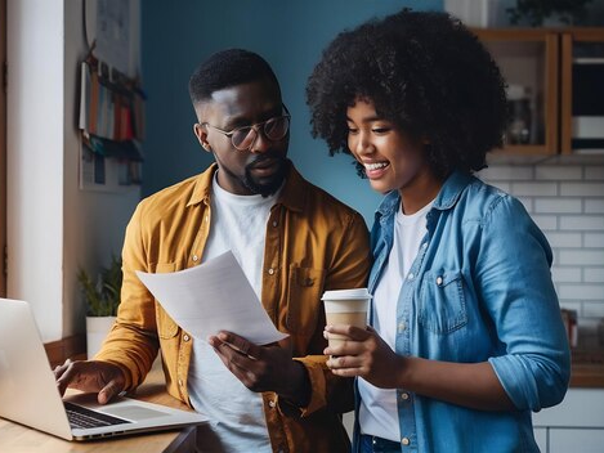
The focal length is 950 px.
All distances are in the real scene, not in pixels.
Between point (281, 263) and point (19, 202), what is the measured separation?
1197 mm

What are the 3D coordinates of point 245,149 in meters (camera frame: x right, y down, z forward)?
(-0.12, -0.16, 2.04)

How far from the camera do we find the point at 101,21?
3327 millimetres

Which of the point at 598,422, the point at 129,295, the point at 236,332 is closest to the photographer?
the point at 236,332

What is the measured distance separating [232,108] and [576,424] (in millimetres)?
1997

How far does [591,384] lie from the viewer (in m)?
3.37

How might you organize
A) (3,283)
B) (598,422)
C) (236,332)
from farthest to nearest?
(598,422), (3,283), (236,332)

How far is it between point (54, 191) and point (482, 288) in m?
1.64

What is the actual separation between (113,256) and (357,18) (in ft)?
4.85

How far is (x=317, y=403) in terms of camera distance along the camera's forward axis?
1940 millimetres

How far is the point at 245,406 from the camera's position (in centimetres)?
202

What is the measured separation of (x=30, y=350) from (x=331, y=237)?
0.69 meters

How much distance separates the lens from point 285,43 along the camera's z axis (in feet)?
13.0

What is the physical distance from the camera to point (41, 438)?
1.79 m

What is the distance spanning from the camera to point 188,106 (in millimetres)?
3949

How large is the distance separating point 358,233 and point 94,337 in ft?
4.07

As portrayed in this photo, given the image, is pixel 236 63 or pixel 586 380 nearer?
pixel 236 63

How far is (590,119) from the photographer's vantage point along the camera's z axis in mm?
3600

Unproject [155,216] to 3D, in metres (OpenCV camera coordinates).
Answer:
(-0.33, -0.02, 2.14)

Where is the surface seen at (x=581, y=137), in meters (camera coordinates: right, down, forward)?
(1.04, -0.33, 3.61)

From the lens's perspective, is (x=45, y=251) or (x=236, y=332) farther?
(x=45, y=251)

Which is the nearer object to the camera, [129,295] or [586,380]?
[129,295]

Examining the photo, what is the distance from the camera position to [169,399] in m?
2.13
